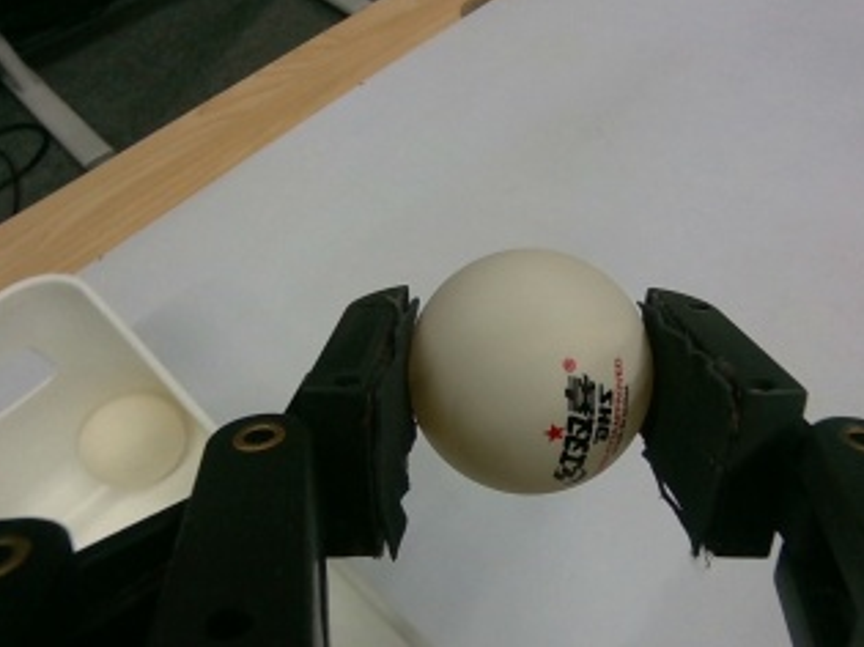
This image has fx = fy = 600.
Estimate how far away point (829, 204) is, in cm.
34.0
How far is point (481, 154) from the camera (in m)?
0.370
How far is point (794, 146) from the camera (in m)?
0.367
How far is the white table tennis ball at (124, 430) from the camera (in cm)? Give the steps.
Actual size ≈ 4.0 cm
Edges: (100, 406), (168, 474)
Size in the image = √((168 − 100)² + (474 − 406)²) = 96 px
Depth = focal length × actual size / size in the image = 600 × 4.0 / 96 = 25.0 cm
